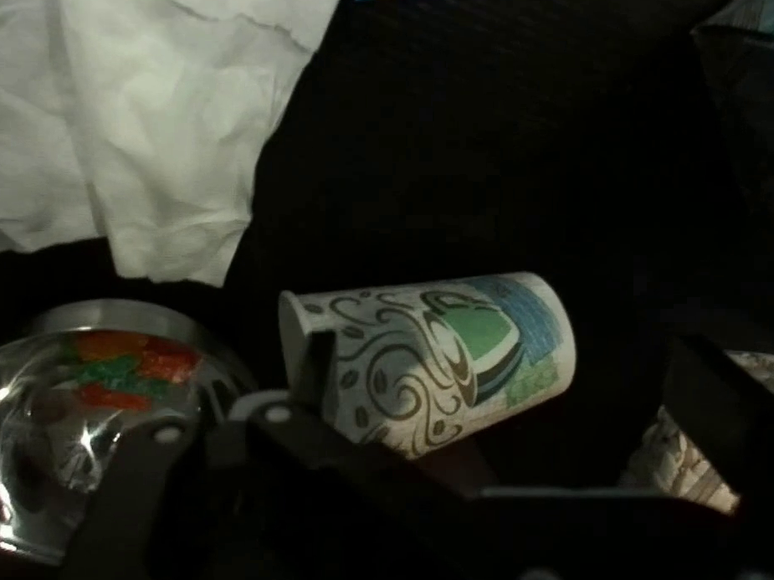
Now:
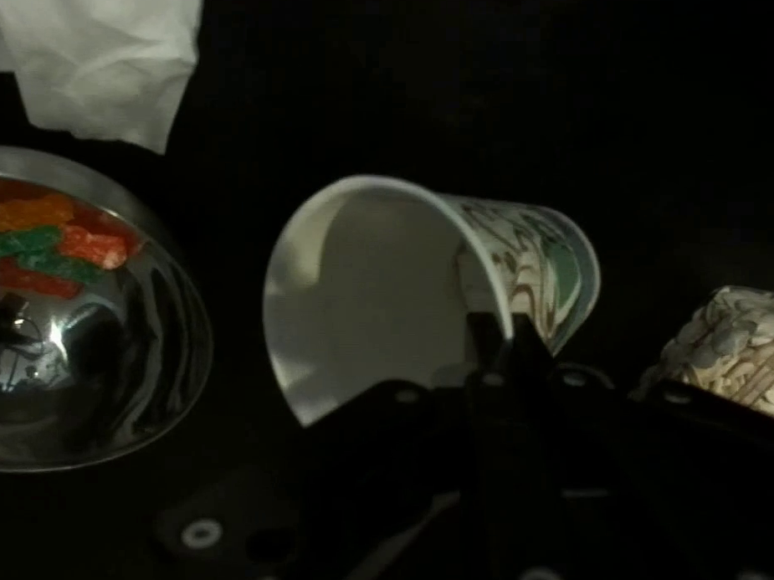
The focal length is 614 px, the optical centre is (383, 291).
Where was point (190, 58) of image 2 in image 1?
[246, 218]
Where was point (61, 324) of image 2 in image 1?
hidden
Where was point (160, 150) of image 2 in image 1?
[219, 284]
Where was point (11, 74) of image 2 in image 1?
[105, 239]
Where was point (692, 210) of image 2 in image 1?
[666, 290]
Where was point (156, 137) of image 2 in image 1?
[216, 275]
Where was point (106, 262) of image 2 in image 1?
[175, 377]
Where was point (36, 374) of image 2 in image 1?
hidden
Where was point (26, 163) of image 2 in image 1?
[127, 315]
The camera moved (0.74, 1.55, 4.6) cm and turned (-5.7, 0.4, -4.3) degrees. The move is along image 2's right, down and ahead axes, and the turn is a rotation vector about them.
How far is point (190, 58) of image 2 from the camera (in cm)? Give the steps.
In image 1: (246, 218)
Lens distortion: small
With the camera's turn undone = (246, 218) rotated by (5.7, -0.4, 4.3) degrees = (247, 144)
Disparity in y = 144 − 58 = 86 px
Pixels from centre = 144 − 291 = -147 px
Depth = (focal length × move down − pixels from centre × move ahead) / disparity = (614 × 1.55 − (-147) × 4.6) / 86 = (951.7 − (-676.2)) / 86 = 1627.9 / 86 = 18.9 cm
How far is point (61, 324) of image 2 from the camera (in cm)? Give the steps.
In image 1: hidden, so can't triangulate
Estimated depth ≈ 22.7 cm
